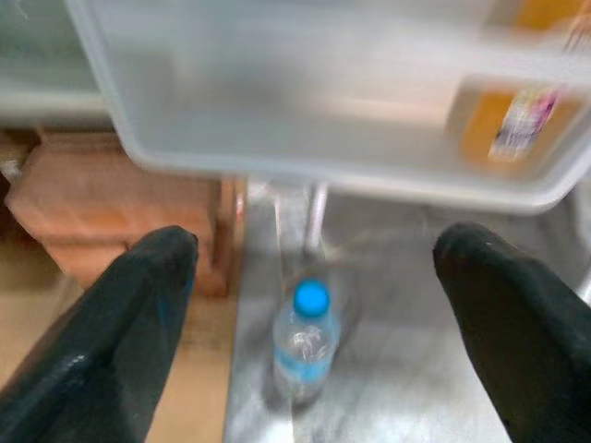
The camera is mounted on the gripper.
1. how far the spot at column 303, row 409 from the spot at column 243, row 228
1: 47 cm 2: 30 cm 3: 19 cm 4: 74 cm
2
2. how far the spot at column 563, row 178 from the spot at column 147, row 405
1: 29 cm 2: 18 cm
1
3. how far the spot at column 283, row 204 from the spot at column 513, row 78
1: 106 cm 2: 50 cm 3: 23 cm
2
